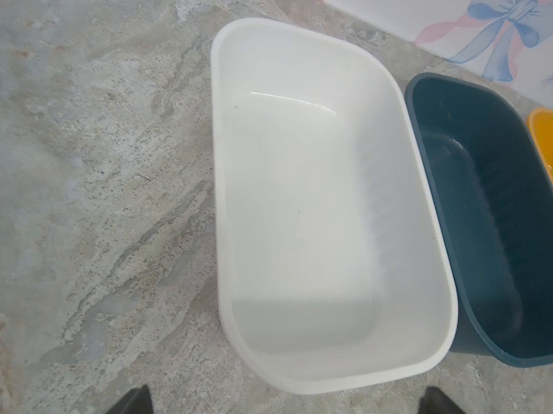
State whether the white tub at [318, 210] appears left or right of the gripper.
right
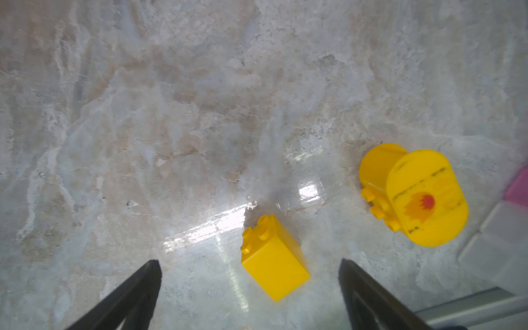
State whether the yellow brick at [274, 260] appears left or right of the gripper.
right
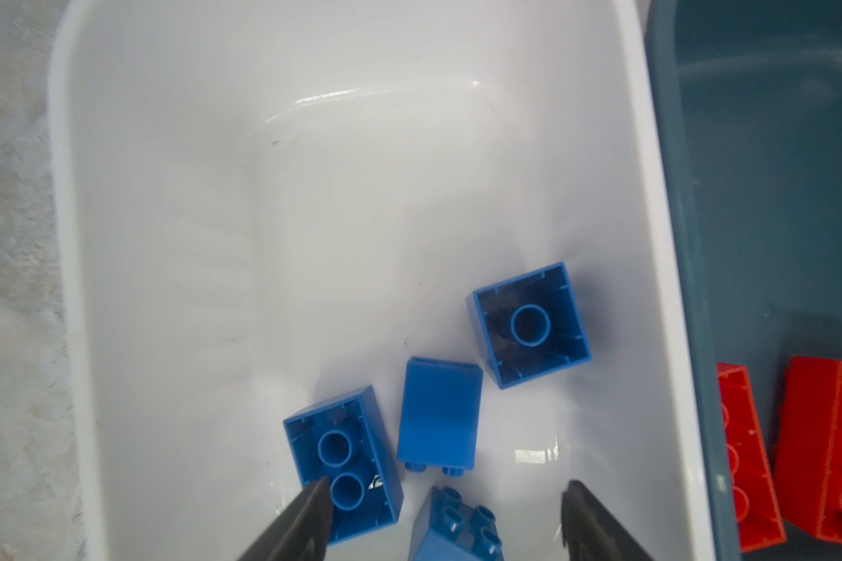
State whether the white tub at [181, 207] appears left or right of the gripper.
left
